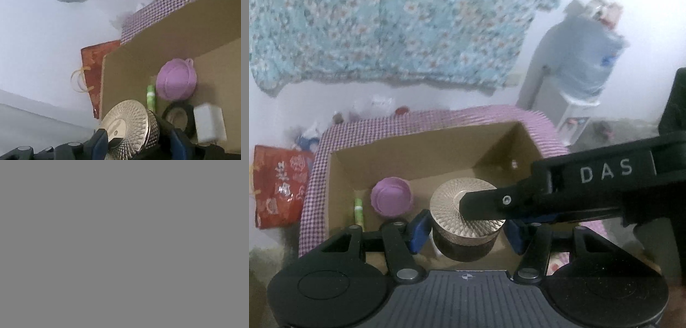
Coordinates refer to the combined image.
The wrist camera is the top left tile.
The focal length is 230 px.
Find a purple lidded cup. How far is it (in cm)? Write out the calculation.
Position in the image: (176, 79)
Endpoints: (176, 58), (176, 101)
Apparent size = 101 - 58 = 43 px
Actual size ≈ 7.1 cm
Depth = focal length × actual size / apparent size = 230 × 7.1 / 43 = 38.0 cm
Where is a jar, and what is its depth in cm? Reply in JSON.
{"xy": [131, 125], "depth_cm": 14.0}
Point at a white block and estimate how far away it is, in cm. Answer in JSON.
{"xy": [208, 123], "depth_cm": 27.3}
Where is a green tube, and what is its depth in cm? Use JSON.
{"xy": [150, 97], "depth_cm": 40.5}
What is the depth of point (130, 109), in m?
0.149
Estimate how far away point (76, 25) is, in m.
1.055
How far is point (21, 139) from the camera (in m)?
1.042
